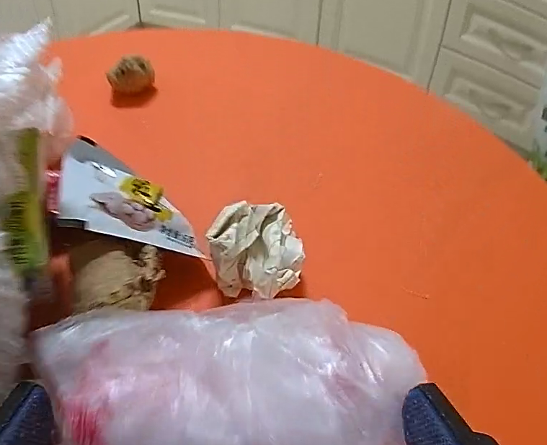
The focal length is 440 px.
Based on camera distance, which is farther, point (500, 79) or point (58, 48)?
point (500, 79)

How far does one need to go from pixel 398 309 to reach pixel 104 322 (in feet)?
0.341

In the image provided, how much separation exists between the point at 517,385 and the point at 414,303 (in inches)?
2.04

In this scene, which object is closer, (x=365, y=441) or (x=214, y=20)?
(x=365, y=441)

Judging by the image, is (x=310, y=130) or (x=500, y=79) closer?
(x=310, y=130)

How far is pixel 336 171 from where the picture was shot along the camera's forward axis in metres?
0.208

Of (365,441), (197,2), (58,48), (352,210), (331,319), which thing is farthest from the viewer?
(197,2)

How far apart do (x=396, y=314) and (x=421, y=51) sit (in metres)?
1.355

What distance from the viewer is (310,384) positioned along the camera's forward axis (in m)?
0.101

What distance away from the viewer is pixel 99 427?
9.0cm

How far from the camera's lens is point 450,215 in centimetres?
19.4

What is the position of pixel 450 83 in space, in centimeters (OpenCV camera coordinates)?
(57.8, -45.8, 132.1)

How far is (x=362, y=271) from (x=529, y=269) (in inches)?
3.23

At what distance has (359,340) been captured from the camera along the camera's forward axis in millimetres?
115

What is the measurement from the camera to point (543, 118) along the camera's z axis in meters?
1.124

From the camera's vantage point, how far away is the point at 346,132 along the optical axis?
9.03 inches

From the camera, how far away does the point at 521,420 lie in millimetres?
130

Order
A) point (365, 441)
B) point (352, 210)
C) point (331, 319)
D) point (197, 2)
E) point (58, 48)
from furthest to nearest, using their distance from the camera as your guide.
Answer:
point (197, 2)
point (58, 48)
point (352, 210)
point (331, 319)
point (365, 441)

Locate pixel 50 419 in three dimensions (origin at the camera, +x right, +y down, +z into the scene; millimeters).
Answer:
(-55, 48, 92)

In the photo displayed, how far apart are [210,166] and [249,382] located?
0.412ft

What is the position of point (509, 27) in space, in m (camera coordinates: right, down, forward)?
(0.703, -0.581, 1.088)

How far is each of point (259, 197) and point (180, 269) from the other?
0.162 feet

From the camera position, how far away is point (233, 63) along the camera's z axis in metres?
0.275
